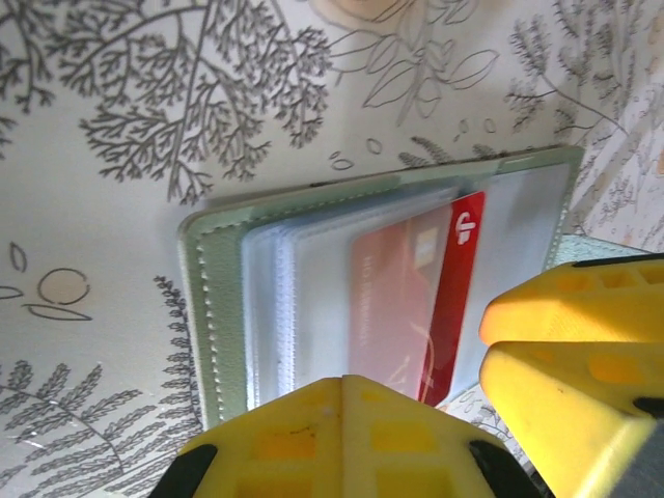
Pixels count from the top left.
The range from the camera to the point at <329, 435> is 0.066 meters.
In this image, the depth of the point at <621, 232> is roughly 0.249 meters.
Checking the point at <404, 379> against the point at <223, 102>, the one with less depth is the point at <223, 102>.
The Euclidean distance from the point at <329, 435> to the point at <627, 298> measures 0.101 meters.
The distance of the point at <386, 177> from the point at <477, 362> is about 0.105 meters.
